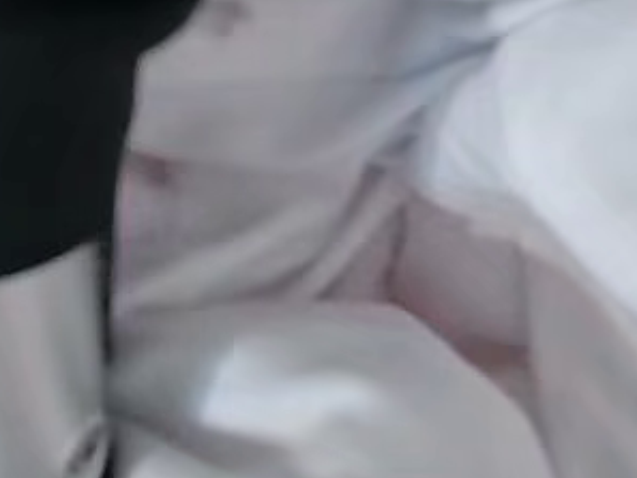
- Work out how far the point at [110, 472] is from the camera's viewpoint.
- 0.100m
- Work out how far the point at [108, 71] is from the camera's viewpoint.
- 0.076m
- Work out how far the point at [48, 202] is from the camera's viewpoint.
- 0.082m
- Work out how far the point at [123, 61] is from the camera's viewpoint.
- 0.077m
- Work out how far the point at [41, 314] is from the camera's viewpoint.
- 0.088m
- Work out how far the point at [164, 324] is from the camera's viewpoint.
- 0.104m
